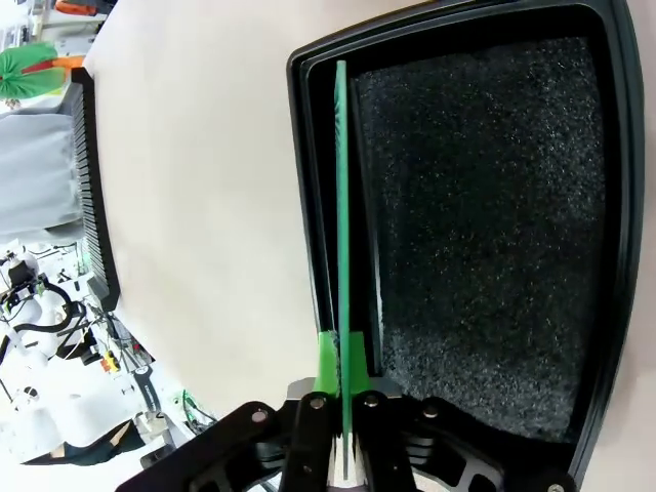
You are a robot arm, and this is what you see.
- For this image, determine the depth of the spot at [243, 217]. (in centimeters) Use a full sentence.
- The camera is separated from the spot at [243, 217] by 26.9 centimeters.
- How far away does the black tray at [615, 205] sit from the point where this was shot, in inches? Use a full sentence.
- Looking through the camera, the black tray at [615, 205] is about 3.4 inches away.
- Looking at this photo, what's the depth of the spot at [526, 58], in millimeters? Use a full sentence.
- In this image, the depth of the spot at [526, 58] is roughly 99 millimeters.
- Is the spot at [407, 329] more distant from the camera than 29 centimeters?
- No
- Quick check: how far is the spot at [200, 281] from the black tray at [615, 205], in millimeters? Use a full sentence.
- A string stretched from the spot at [200, 281] to the black tray at [615, 205] would measure 346 millimeters.
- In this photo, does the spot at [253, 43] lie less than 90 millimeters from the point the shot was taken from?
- No
